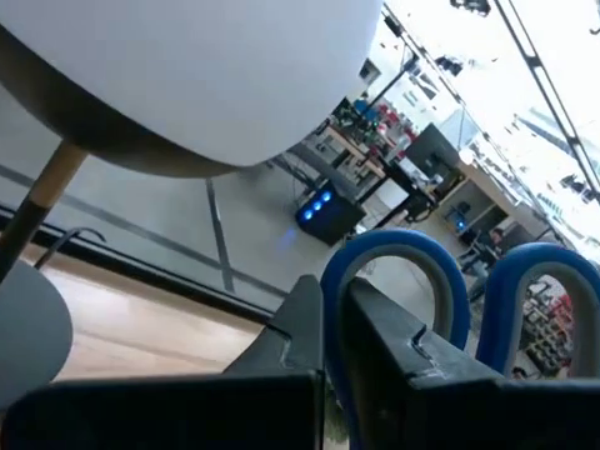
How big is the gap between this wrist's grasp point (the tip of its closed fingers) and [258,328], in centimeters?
50.9

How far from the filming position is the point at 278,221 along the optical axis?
3.590 m

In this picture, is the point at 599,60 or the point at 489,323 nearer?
the point at 489,323

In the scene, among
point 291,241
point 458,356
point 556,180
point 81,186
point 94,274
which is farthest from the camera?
point 556,180

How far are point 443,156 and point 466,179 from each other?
0.684 m

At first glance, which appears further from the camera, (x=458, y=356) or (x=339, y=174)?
(x=339, y=174)

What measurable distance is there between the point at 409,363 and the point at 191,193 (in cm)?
291.9

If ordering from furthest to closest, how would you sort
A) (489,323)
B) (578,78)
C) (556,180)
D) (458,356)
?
(556,180) → (578,78) → (489,323) → (458,356)

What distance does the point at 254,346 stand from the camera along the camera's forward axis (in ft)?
0.222

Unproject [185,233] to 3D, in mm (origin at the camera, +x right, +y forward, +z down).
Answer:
(-687, 2449, 49)

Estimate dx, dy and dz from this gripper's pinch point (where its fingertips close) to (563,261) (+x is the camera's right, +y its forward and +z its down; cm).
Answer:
(5.2, -1.2, -1.1)

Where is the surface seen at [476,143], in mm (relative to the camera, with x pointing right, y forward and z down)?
(2030, 4594, -940)

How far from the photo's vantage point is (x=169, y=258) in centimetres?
216.7

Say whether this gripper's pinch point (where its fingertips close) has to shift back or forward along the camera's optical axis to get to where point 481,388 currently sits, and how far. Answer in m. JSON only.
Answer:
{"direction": "back", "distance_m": 0.071}

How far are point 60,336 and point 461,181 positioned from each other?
496.3 cm

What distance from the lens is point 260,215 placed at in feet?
11.188

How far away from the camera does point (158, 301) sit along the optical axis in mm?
484

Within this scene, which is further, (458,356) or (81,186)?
(81,186)

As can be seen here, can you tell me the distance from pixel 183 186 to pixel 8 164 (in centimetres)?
113.3

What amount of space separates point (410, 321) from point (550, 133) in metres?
5.226

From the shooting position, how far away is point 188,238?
2.426 metres

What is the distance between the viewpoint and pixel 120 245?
197.1 centimetres

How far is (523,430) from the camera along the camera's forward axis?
1.40 inches

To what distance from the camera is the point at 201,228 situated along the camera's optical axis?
2630mm

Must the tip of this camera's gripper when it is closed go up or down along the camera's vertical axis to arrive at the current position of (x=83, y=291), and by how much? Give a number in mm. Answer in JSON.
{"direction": "down", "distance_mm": 49}

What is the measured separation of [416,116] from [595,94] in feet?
5.671

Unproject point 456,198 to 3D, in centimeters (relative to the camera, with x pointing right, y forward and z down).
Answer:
(190.4, 486.9, -32.6)
